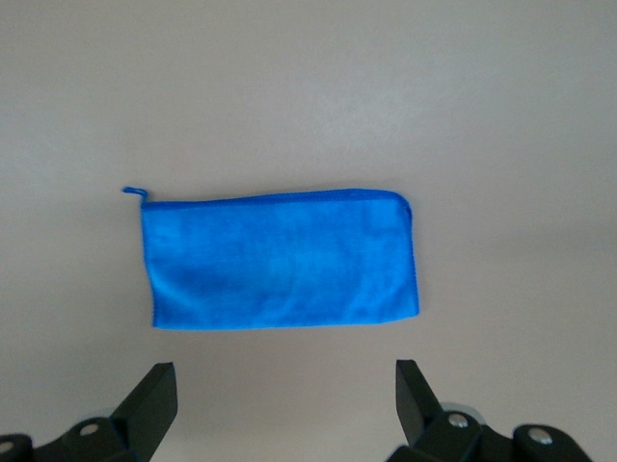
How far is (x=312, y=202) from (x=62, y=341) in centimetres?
32.6

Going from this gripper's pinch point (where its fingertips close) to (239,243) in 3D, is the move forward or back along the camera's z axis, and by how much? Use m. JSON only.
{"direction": "forward", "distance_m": 0.230}

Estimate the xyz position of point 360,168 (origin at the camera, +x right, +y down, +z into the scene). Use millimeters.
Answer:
(50, -65, 381)

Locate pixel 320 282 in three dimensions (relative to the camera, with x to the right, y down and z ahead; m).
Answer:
(0.010, 0.054, 0.401)

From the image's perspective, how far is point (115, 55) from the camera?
358 millimetres

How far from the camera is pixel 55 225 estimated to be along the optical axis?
0.392 metres

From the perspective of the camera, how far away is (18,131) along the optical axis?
0.373 meters

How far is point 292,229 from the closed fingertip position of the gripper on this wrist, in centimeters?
23.5

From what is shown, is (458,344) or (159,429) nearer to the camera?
(159,429)

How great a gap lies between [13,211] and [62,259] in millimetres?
69

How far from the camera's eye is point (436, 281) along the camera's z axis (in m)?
0.402

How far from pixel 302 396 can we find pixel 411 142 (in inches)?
12.09

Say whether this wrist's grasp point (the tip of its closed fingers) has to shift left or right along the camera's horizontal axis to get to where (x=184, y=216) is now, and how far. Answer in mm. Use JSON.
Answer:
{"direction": "left", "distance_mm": 121}

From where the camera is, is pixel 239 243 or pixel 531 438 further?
pixel 239 243

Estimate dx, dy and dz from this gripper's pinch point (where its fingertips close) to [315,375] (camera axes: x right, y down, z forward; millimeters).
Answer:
(16, 105, 263)

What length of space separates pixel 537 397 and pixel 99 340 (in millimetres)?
507

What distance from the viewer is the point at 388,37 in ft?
1.158

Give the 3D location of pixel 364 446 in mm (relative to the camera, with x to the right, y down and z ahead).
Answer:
(65, 257, 445)

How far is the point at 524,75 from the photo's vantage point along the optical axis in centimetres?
35.9

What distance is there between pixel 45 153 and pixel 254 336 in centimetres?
28.9

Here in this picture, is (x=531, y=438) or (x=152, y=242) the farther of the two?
(x=152, y=242)

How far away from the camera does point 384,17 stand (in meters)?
0.350

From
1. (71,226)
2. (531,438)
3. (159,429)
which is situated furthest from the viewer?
(71,226)

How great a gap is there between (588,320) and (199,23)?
1.684 feet

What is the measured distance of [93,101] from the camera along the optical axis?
0.367 m

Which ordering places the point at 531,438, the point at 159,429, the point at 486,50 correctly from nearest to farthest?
the point at 531,438 → the point at 159,429 → the point at 486,50

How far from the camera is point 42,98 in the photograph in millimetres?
366
